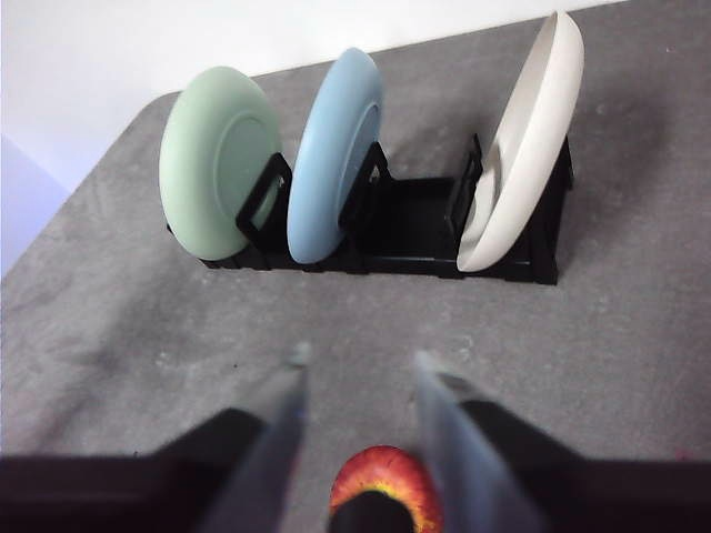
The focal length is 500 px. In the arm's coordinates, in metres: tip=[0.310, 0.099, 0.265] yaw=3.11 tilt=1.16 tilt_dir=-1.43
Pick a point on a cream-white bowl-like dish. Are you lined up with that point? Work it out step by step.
Cream-white bowl-like dish: at (524, 150)
Where the gripper would land if lowered straight down: below the image
Gap right in the image ≈ 0.068 m
Gap up in the image ≈ 0.176 m
Image right, in the arm's axes = (cos(yaw), sin(yaw)) = (cos(3.11), sin(3.11)) = (-1.000, 0.032)
Image up, in the arm's axes = (-sin(yaw), cos(yaw)) = (-0.032, -1.000)
Move = gap right × image right + gap up × image up = 0.068 × (-1.000, 0.032) + 0.176 × (-0.032, -1.000) = (-0.074, -0.174) m
Goal = tip + move = (0.310, 0.099) + (-0.074, -0.174) = (0.236, -0.075) m
Distance to move = √((-0.074)² + (-0.174)²) = 0.189 m
Lined up (within 0.02 m)? 0.189 ≥ 0.02, so no
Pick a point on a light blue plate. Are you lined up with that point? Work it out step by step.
Light blue plate: at (331, 153)
Where the gripper would land if lowered straight down: below the image
Gap right in the image ≈ -0.059 m
Gap up in the image ≈ 0.245 m
Image right, in the arm's axes = (cos(yaw), sin(yaw)) = (cos(3.11), sin(3.11)) = (-1.000, 0.032)
Image up, in the arm's axes = (-sin(yaw), cos(yaw)) = (-0.032, -1.000)
Move = gap right × image right + gap up × image up = -0.059 × (-1.000, 0.032) + 0.245 × (-0.032, -1.000) = (0.051, -0.247) m
Goal = tip + move = (0.310, 0.099) + (0.051, -0.247) = (0.361, -0.148) m
Distance to move = √(0.051² + (-0.247)²) = 0.252 m
Lined up (within 0.02 m)? 0.252 ≥ 0.02, so no
